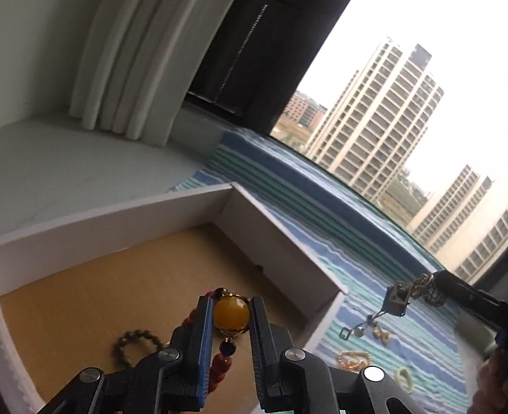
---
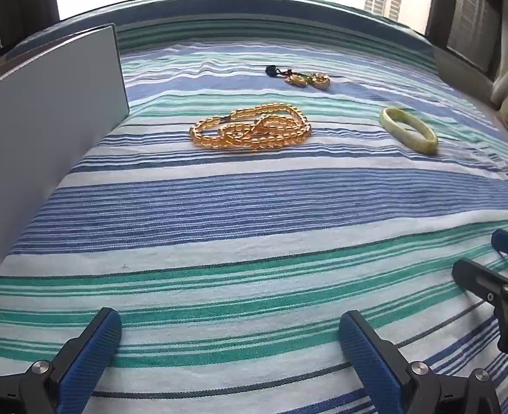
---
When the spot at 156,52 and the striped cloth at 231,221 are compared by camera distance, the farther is the spot at 156,52.
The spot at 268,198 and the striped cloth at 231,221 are 3 cm apart.
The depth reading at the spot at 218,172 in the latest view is 17 cm.
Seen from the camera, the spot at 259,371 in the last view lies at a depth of 9 cm.
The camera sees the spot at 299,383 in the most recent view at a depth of 9 cm.
